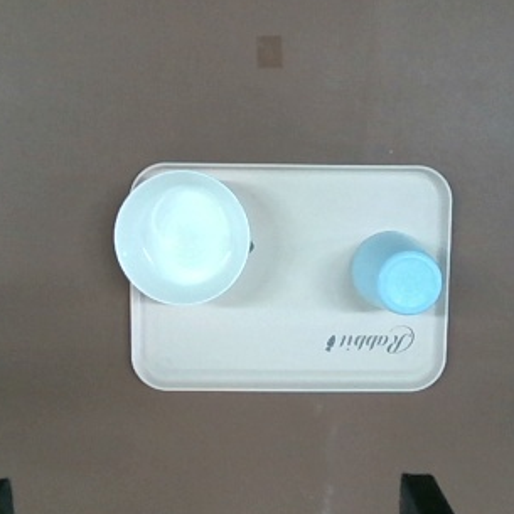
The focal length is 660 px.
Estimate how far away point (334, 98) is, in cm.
62.2
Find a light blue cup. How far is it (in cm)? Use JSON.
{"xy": [398, 275], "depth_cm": 54.9}
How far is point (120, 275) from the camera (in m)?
0.63
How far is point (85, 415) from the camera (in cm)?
64.6
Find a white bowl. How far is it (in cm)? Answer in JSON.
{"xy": [184, 238], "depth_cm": 61.3}
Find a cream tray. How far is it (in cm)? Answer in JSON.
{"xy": [278, 353], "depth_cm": 64.3}
